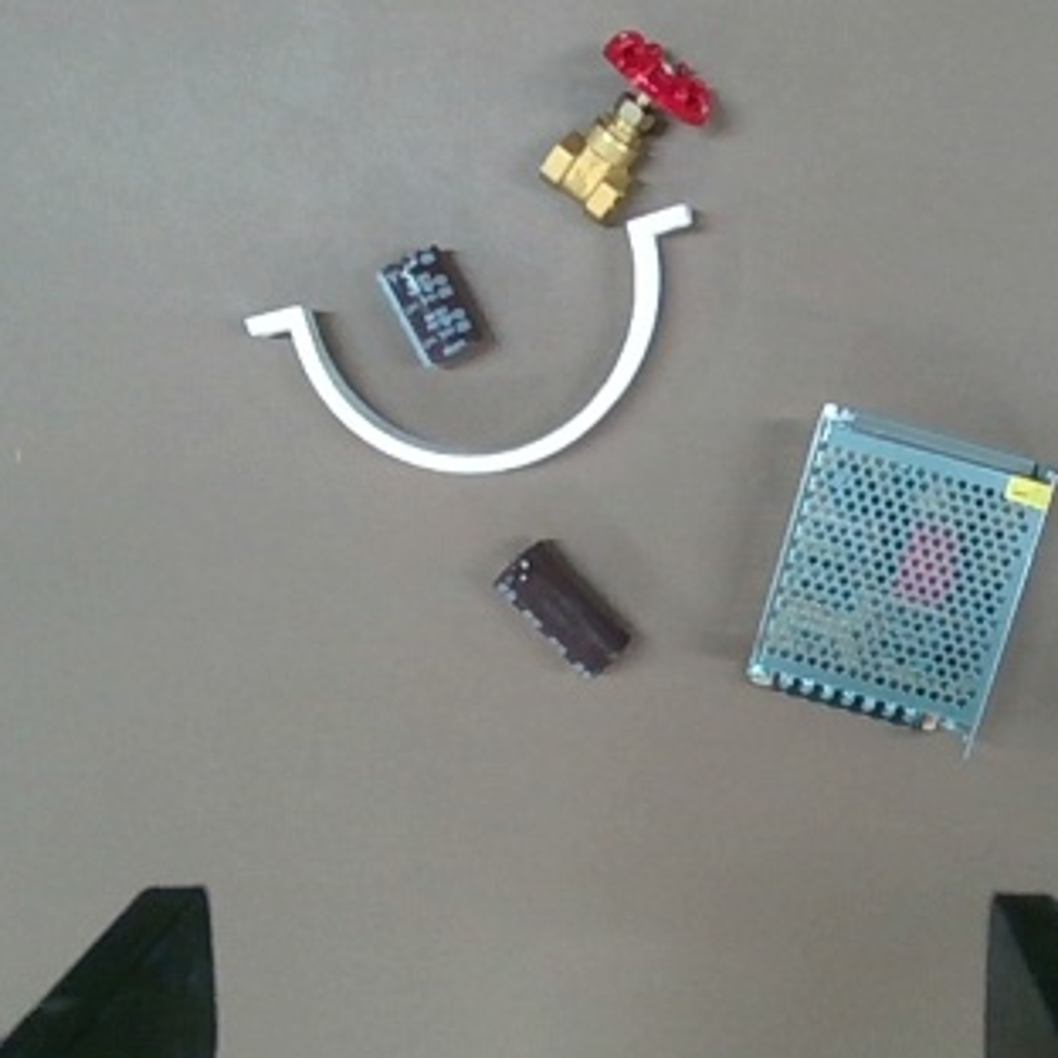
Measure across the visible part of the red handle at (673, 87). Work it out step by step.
Actual size ≈ 4.9 cm
Opposite edges: (611, 39), (707, 114)
Apparent size = sqrt((707 - 611)^2 + (114 - 39)^2) = 122 px
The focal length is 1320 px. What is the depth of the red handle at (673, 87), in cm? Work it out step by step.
Distance = focal length * actual size / apparent size = 1320 * 4.9 / 122 = 53.0 cm
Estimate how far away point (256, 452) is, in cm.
60.2
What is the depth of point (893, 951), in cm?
61.9
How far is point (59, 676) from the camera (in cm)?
62.1
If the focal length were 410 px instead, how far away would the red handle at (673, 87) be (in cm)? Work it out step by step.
Distance = focal length * actual size / apparent size = 410 * 4.9 / 122 = 16.5 cm
